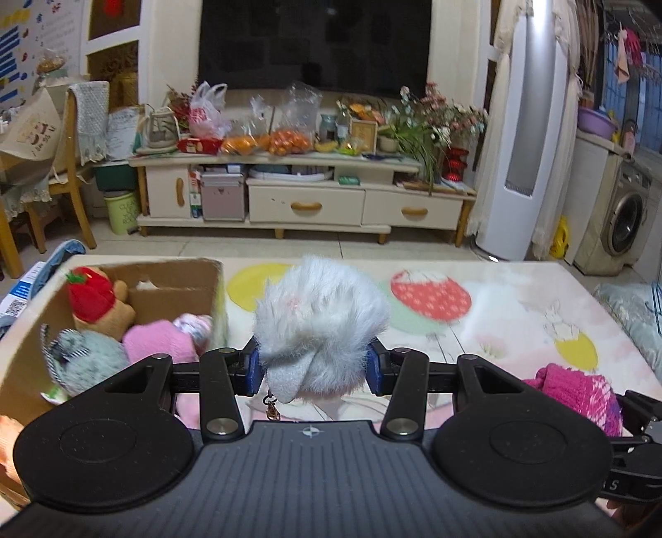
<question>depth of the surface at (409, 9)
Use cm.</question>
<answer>The surface at (409, 9) sits about 110 cm away.</answer>
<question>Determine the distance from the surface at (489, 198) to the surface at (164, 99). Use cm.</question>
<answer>My estimate is 167 cm.</answer>
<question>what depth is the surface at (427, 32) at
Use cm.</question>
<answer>Depth: 117 cm.</answer>
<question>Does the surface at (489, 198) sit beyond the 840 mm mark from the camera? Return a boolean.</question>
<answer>true</answer>
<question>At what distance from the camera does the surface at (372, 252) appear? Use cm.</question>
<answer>Around 140 cm.</answer>
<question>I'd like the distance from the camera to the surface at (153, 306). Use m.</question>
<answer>Looks like 0.33 m.</answer>
